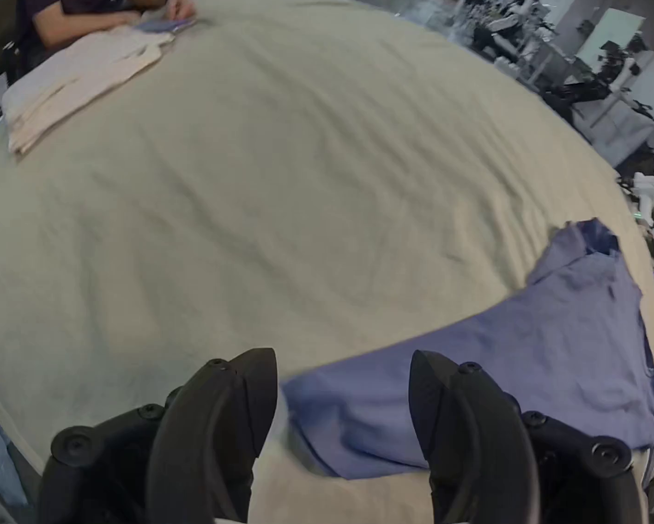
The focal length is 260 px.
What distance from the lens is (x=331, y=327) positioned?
163mm

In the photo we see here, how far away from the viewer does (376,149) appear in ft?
0.776

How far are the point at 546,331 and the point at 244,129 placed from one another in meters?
0.351

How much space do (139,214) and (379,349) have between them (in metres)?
0.196

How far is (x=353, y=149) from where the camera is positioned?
0.754 feet

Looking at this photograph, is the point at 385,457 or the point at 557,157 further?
the point at 557,157

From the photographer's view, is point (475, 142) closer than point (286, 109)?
No

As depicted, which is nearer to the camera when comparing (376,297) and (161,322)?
(161,322)

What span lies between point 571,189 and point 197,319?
595mm

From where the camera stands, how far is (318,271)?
17.6cm

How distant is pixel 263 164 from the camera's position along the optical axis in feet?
0.663

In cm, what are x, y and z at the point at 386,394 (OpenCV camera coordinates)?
(3.7, 8.5, 15.1)

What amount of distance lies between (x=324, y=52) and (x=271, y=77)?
0.128m

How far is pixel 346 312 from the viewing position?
16.8 centimetres

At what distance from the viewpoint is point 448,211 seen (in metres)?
0.224

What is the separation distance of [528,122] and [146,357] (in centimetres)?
71.7

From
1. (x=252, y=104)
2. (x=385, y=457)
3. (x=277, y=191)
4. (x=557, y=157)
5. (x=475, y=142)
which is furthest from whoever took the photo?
(x=557, y=157)

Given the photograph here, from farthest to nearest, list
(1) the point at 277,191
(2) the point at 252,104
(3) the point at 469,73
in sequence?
(3) the point at 469,73, (2) the point at 252,104, (1) the point at 277,191

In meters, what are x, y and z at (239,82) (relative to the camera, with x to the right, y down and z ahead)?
(-0.105, -0.203, 0.243)

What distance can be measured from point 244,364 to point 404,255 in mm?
143

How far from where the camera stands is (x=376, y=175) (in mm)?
222

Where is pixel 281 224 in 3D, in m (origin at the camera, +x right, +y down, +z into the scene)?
(-0.033, -0.026, 0.184)

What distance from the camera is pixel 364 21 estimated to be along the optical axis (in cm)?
44.1
